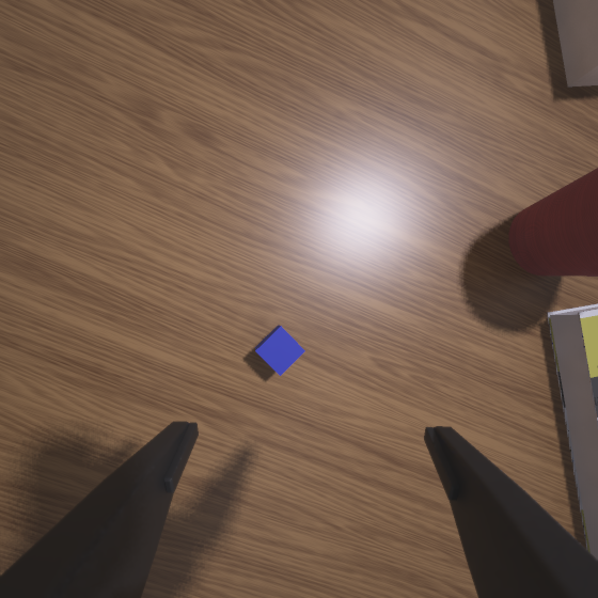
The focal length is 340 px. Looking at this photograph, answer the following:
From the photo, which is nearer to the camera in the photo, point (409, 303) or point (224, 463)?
point (224, 463)

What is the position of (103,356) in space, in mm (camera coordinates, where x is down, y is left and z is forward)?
(35, 119, 207)

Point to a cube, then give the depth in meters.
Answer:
[279, 349], 0.202 meters

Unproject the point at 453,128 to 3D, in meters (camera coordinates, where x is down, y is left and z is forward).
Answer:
(-0.124, -0.112, 0.249)

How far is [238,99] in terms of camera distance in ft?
0.744

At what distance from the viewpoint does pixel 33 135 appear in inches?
8.17

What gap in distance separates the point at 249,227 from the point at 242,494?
0.557 feet

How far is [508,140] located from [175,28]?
245 mm

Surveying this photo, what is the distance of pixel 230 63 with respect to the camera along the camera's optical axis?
8.94 inches

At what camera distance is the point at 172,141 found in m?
0.219

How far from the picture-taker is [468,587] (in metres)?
0.234

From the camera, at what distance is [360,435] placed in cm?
22.8

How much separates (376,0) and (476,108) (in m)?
0.105

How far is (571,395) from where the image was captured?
0.800ft

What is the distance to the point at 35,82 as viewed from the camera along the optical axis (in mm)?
209

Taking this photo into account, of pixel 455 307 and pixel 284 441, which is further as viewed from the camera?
pixel 455 307

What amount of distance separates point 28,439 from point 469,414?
28.0cm
